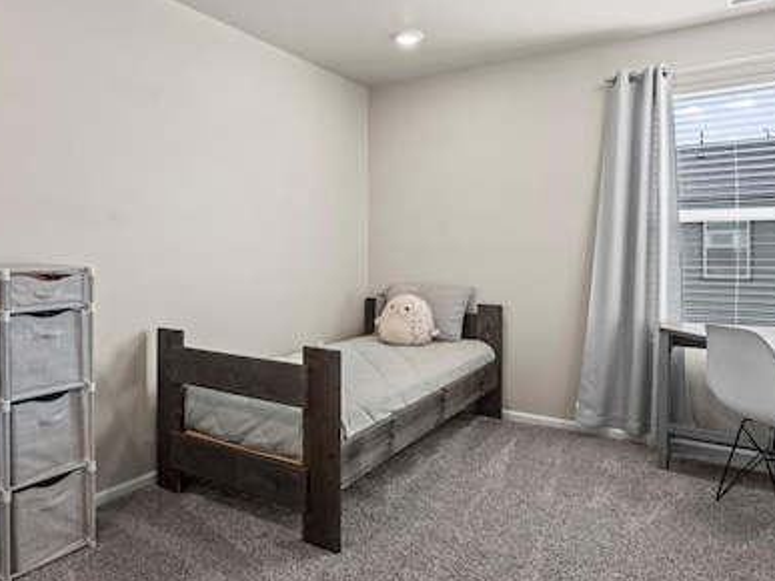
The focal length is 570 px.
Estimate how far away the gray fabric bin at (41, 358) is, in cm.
206.1
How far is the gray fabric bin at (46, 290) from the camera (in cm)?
206.8
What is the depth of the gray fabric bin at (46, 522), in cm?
206.1
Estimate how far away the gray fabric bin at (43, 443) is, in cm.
205.5
